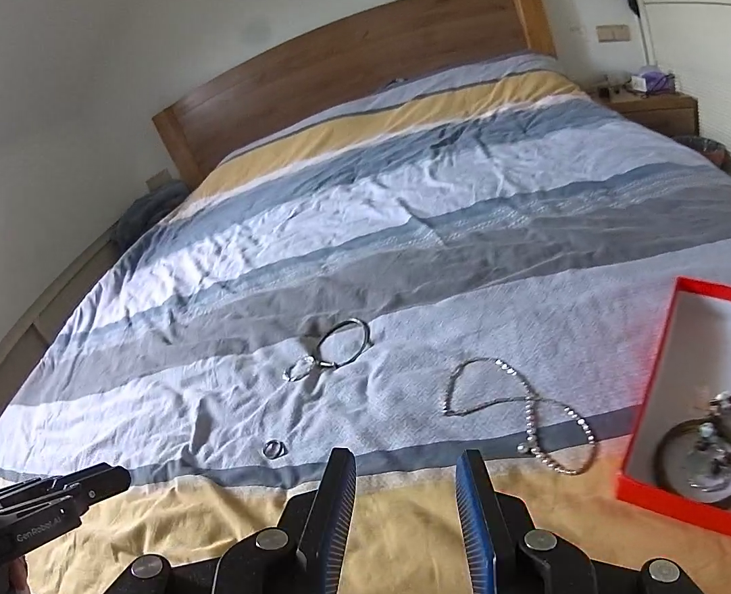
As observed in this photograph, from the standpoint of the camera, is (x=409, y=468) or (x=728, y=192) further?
(x=728, y=192)

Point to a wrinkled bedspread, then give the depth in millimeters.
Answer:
[463,245], 540 millimeters

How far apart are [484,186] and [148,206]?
5.968ft

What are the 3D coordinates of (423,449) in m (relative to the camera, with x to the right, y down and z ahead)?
(0.045, 0.119, 0.310)

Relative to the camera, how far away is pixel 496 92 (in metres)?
1.245

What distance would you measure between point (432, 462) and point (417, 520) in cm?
4.9

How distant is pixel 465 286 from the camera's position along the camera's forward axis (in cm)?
45.8

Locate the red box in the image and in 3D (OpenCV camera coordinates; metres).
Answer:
[727, 519], at (0.208, 0.121, 0.145)

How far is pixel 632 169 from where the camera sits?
1.871 ft

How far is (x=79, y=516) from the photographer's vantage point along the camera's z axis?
0.599 feet

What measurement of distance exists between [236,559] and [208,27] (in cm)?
215.5

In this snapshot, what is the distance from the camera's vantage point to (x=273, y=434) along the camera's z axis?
392 millimetres

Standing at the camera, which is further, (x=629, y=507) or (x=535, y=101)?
(x=535, y=101)

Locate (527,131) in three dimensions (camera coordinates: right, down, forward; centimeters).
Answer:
(38.8, -42.3, 92.4)

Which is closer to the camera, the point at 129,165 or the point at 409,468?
the point at 409,468

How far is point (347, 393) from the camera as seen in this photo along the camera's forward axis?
397 millimetres

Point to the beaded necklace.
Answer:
(531,426)

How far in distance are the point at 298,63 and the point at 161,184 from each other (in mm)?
994

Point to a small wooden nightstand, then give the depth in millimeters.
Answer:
(656, 110), 1228 millimeters

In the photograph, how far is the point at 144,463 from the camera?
1.379 feet

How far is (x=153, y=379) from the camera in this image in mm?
572
